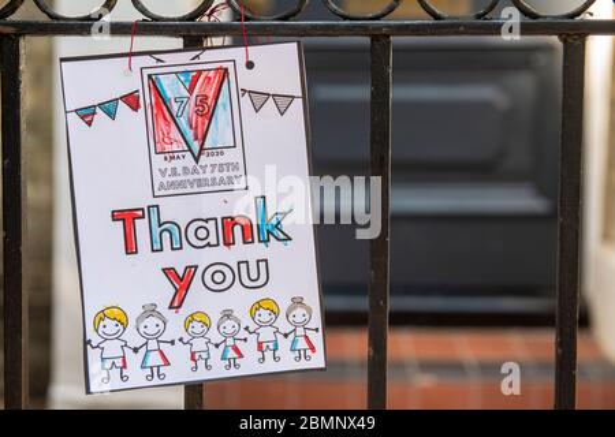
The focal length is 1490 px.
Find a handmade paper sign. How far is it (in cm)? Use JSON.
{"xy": [193, 216], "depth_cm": 133.3}
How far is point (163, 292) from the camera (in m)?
1.341
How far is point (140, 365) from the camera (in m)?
1.342
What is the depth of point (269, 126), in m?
1.332
